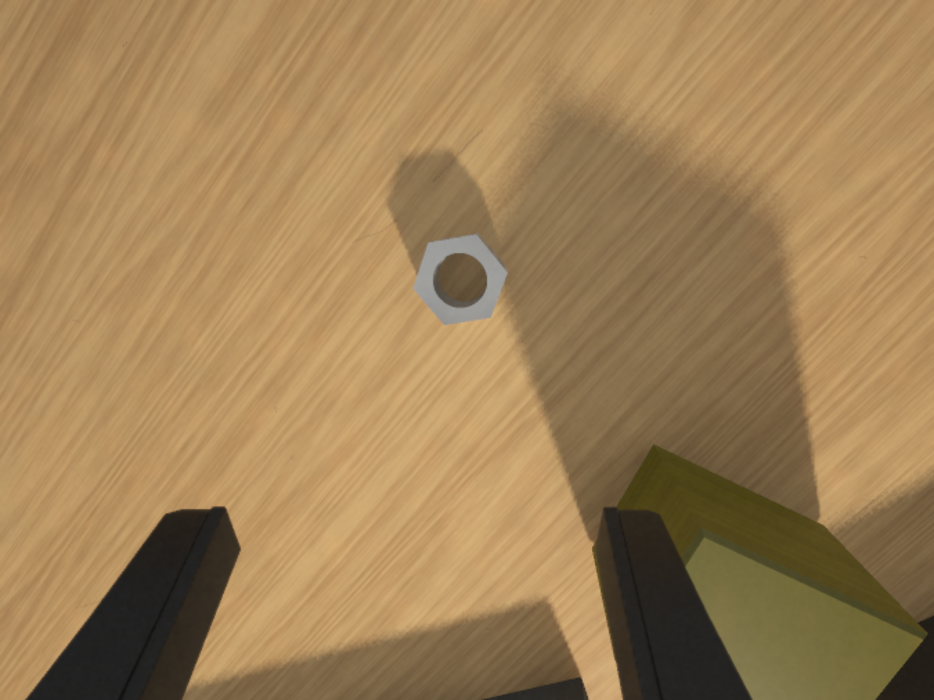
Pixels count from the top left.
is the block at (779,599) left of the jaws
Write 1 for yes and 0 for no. 0
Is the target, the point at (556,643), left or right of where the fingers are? Right.
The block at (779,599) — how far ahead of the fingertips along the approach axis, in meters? 0.024 meters.
